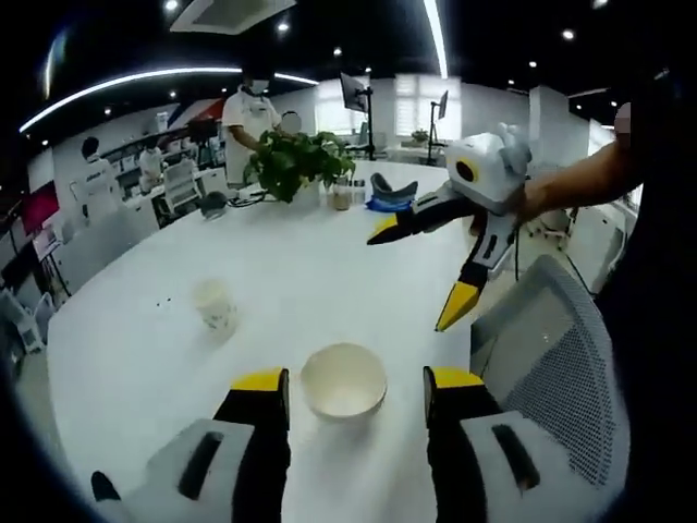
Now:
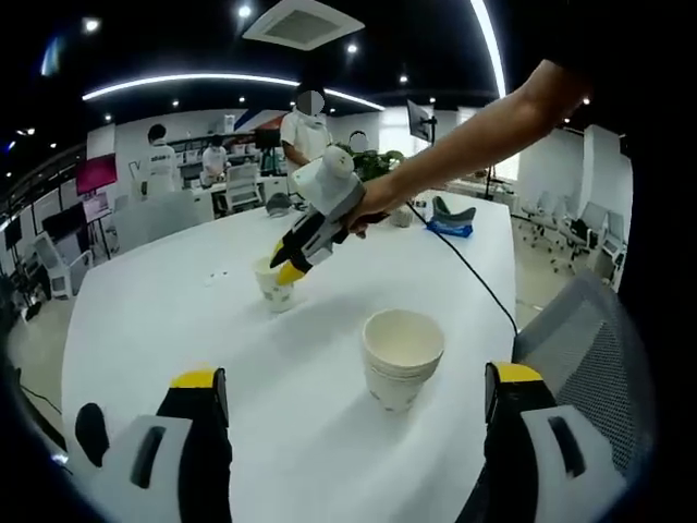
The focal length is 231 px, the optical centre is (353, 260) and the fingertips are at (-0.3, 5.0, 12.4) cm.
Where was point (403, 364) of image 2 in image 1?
[347, 414]
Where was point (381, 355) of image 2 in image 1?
[323, 407]
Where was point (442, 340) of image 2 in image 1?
[384, 377]
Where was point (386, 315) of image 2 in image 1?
[323, 355]
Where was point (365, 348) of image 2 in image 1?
[304, 398]
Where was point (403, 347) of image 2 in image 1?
[344, 392]
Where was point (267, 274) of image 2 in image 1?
[203, 305]
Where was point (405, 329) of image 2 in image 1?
[344, 371]
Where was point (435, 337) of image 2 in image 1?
[376, 375]
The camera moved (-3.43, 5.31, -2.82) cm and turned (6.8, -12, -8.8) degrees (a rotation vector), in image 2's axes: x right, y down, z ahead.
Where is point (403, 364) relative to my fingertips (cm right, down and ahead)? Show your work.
In image 1: (347, 414)
Lens distortion: too large to triangulate
Estimated depth ≈ 16.1 cm
Right of the camera ≈ 3.8 cm
Down from the camera ≈ 8.0 cm
Offset = (right, down, depth) − fingertips = (3.8, 8.0, 16.1) − (-0.3, 5.0, 12.4) = (4.1, 3.0, 3.7) cm
If I closed now, would that point be between the fingertips? no
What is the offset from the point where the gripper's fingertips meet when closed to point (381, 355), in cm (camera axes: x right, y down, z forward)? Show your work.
In image 1: (323, 407)
Lens distortion: too large to triangulate
Estimated depth ≈ 19.1 cm
Right of the camera ≈ 2.5 cm
Down from the camera ≈ 8.4 cm
Offset = (right, down, depth) − fingertips = (2.5, 8.4, 19.1) − (-0.3, 5.0, 12.4) = (2.8, 3.4, 6.7) cm
If I closed now, would that point be between the fingertips? no
